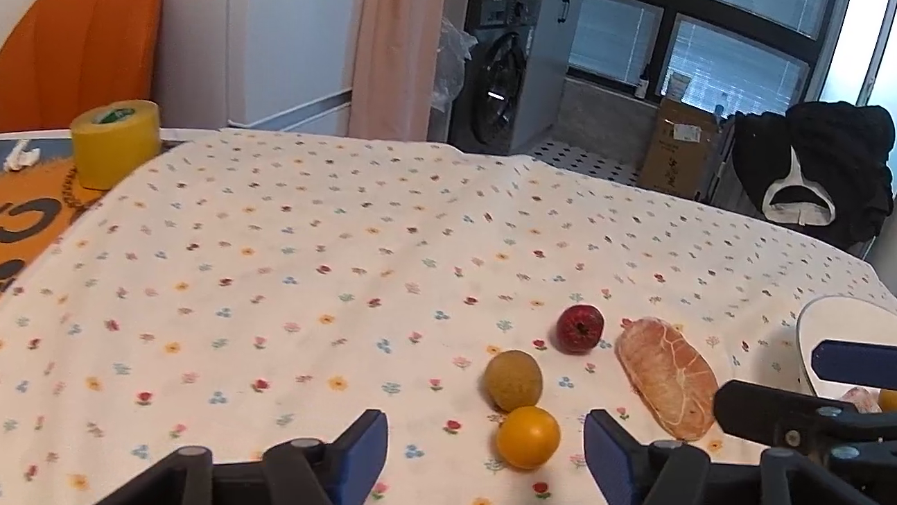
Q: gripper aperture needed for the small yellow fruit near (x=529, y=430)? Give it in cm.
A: I'd say 2.3 cm.
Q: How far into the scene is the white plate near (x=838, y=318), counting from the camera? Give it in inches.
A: 11.2 in from the camera.
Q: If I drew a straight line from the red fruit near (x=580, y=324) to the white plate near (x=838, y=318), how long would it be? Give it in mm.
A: My estimate is 186 mm.
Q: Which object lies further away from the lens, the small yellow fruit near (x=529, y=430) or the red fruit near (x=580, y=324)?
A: The red fruit, it's more distant.
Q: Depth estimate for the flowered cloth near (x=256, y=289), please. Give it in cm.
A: Approximately 25.3 cm.
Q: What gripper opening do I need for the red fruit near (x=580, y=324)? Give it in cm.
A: 2.4 cm or so.
